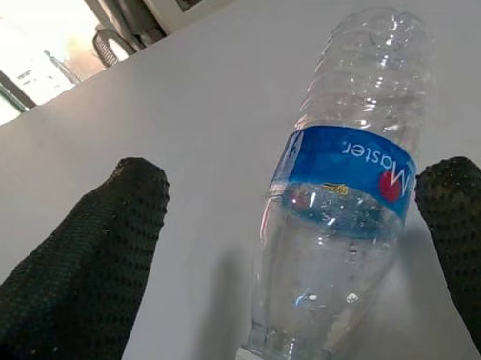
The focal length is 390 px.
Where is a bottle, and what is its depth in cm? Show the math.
Position in the image: (344, 176)
Edge pixels: (271, 183), (404, 215)
Size in the image = sqrt((404 - 271)^2 + (215 - 183)^2) = 137 px
Real size ≈ 4.7 cm
Depth = focal length * real size / size in the image = 390 * 4.7 / 137 = 13.4 cm
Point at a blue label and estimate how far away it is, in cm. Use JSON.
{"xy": [338, 157], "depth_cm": 12.7}
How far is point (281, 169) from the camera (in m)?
0.14
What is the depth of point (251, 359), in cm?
12.6
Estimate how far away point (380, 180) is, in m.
0.12
